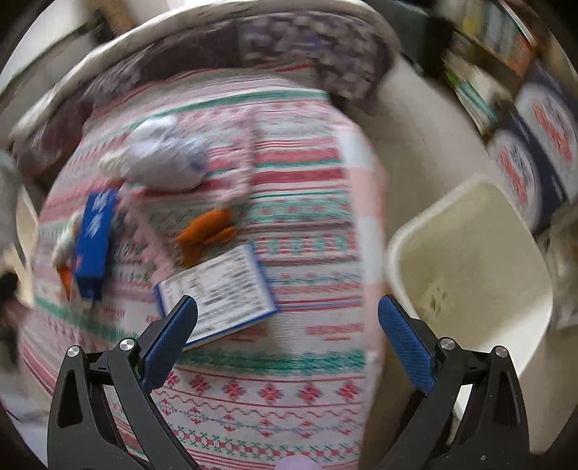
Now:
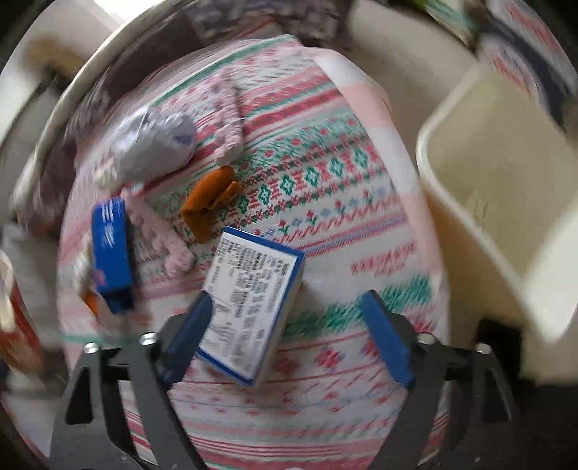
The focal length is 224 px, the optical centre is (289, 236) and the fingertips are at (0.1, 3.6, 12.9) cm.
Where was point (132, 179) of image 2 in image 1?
[138, 181]
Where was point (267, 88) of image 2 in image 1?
[284, 143]
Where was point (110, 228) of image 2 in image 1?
[98, 219]
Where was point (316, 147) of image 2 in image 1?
[307, 220]
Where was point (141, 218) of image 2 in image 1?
[136, 221]
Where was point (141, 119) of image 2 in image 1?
[163, 131]
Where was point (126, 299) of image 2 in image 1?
[97, 289]
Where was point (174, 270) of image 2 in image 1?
[156, 283]
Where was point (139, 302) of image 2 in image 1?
[108, 296]
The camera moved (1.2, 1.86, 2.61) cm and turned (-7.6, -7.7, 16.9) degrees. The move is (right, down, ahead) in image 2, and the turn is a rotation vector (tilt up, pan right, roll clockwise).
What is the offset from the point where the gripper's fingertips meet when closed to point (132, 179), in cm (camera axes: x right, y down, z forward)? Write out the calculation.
Same point in image 1: (138, 181)
Lens distortion: too large to triangulate
Depth by eye ≈ 15.4 cm
Right of the camera ≈ -13.6 cm
Down from the camera ≈ -4.9 cm
From the fingertips = (right, down, depth) - fingertips = (-13.6, -4.9, 15.4) - (0.1, 3.6, 12.9) = (-13.7, -8.5, 2.5) cm
Between the fingers? no
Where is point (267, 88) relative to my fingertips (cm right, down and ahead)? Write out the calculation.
Same point in image 1: (284, 143)
Lens distortion: too large to triangulate
Depth by eye ≈ 17.7 cm
Right of the camera ≈ -2.1 cm
Down from the camera ≈ -14.1 cm
From the fingertips = (right, down, depth) - fingertips = (-2.1, -14.1, 17.7) - (0.1, 3.6, 12.9) = (-2.2, -17.7, 4.8) cm
Between the fingers? no
